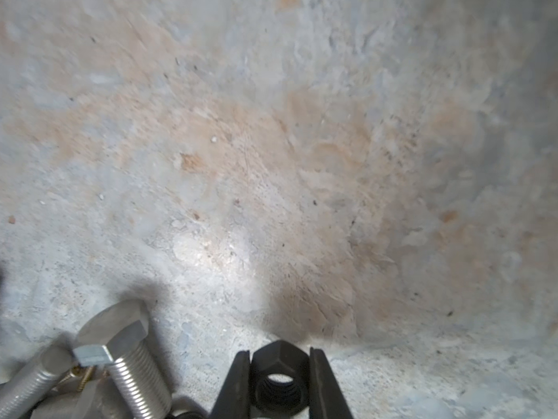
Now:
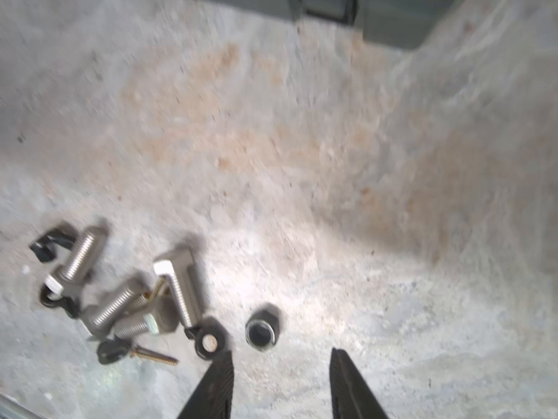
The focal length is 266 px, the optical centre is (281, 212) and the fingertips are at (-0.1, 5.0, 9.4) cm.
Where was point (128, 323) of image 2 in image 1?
[52, 415]
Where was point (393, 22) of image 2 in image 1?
out of view
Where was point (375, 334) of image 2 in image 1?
out of view
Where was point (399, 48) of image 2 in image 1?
out of view
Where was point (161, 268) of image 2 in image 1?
[90, 354]
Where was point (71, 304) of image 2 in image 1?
out of view
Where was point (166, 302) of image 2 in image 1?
[110, 389]
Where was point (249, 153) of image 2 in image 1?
[238, 145]
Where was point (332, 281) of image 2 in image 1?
[379, 353]
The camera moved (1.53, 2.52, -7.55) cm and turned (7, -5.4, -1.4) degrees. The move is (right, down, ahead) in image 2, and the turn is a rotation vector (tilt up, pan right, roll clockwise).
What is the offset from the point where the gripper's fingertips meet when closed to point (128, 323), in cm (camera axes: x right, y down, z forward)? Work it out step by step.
Match in image 1: (52, 415)
Lens distortion: small
Without the rotation = (52, 415) rotated by (-7, 5.4, 1.4) degrees = (67, 447)
Shift in y = 447 - 323 = 124 px
Pixels from centre = 447 - 212 = 235 px
Depth = (focal length * move down - pixels from centre * move ahead) / shift = (266 * 2.52 - 235 * (-7.55)) / 124 = (670.32 - (-1774.25)) / 124 = 2444.57 / 124 = 19.7 cm
Right of the camera ≈ -11.3 cm
Down from the camera ≈ 7.6 cm
From the fingertips = (right, down, depth) - fingertips = (-11.3, 7.6, 19.7) - (-0.1, 5.0, 9.4) = (-11.2, 2.6, 10.3) cm
Between the fingers? no
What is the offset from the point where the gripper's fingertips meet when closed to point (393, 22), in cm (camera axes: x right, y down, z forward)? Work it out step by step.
Match in image 1: out of view, so can't triangulate
Depth ≈ 14.0 cm
Right of the camera ≈ 5.9 cm
Down from the camera ≈ -9.4 cm
From the fingertips = (right, down, depth) - fingertips = (5.9, -9.4, 14.0) - (-0.1, 5.0, 9.4) = (6.0, -14.4, 4.6) cm
Between the fingers? no
